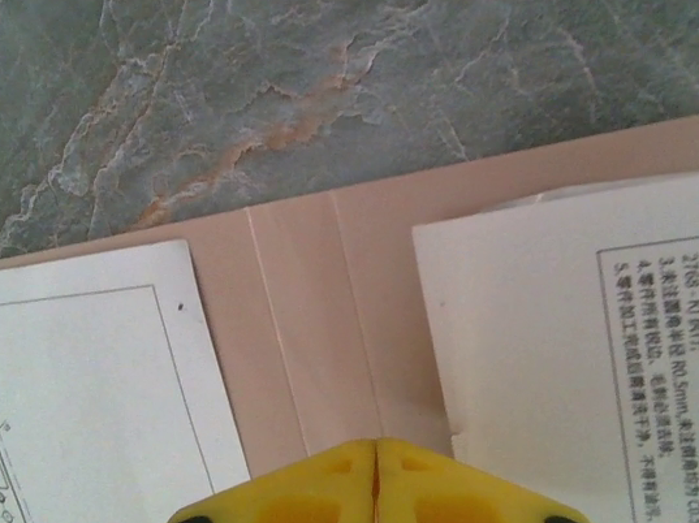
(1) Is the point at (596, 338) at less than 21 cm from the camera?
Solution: Yes
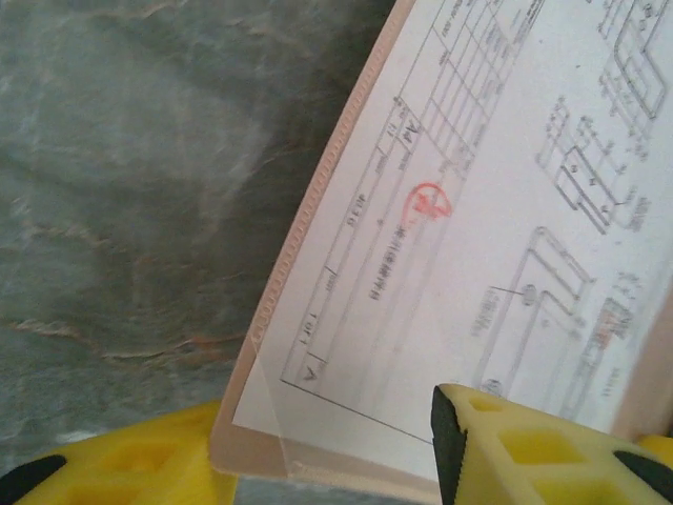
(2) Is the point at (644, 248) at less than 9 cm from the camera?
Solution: No
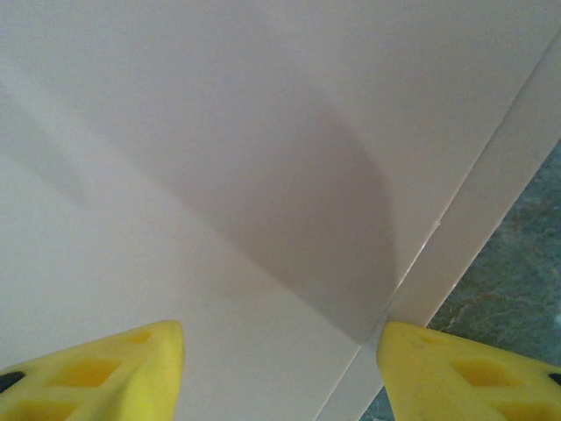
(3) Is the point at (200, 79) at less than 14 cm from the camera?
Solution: Yes
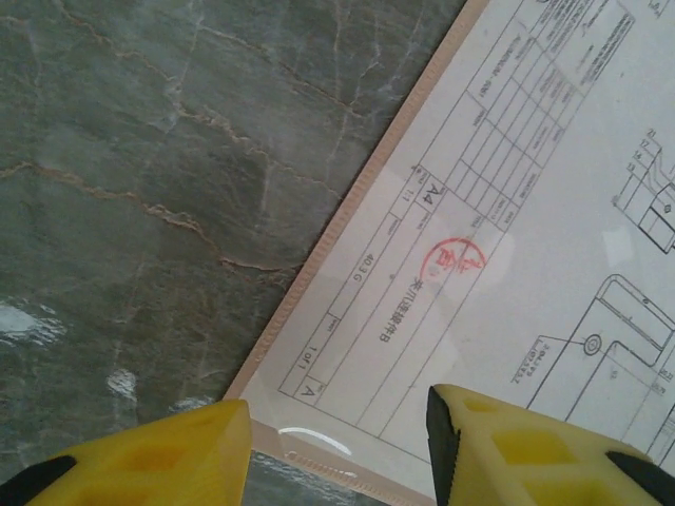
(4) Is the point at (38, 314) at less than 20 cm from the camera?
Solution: Yes
